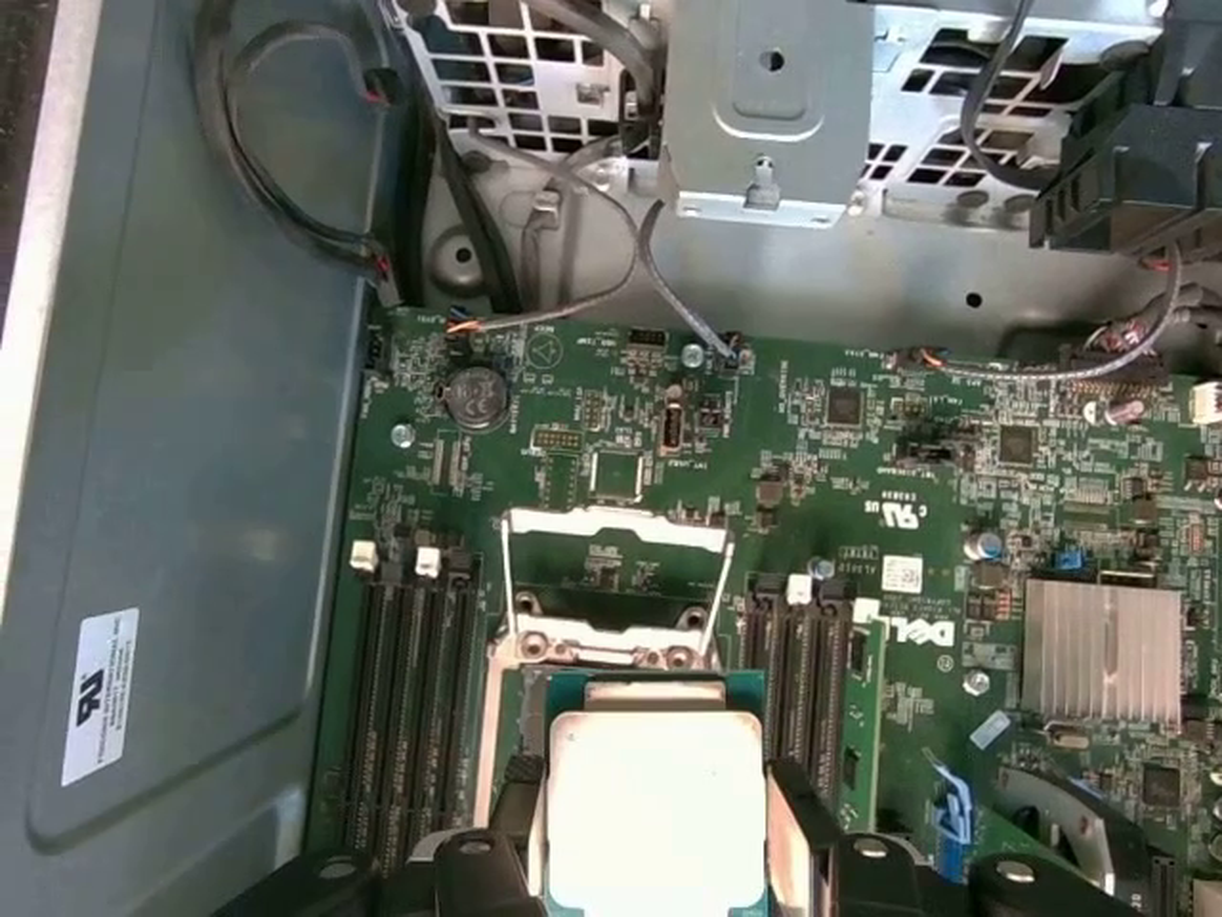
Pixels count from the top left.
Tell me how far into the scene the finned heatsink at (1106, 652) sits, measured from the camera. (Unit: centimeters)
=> The depth is 23.4cm.
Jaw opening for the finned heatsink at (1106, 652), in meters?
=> The finned heatsink at (1106, 652): about 0.046m.
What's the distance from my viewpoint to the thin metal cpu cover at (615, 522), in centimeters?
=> Around 24.3cm.
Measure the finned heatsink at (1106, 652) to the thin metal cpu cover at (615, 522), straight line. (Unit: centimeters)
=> I'd say 15.9cm.
